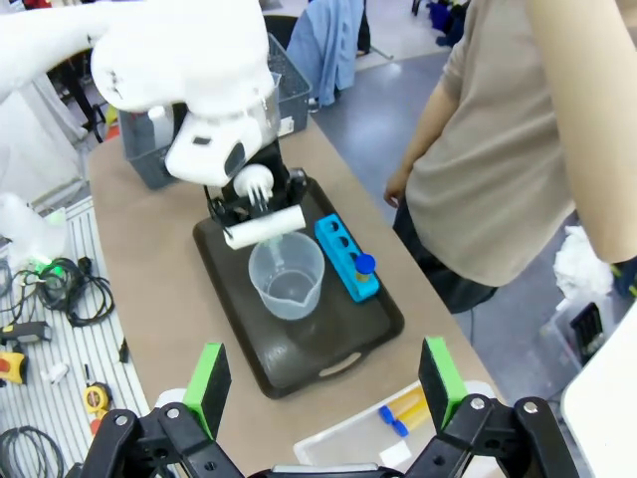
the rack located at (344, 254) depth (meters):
0.661
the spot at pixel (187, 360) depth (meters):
0.626
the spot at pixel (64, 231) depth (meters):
0.879
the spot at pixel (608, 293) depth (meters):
1.434
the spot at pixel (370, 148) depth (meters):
2.033
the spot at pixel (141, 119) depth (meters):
0.896
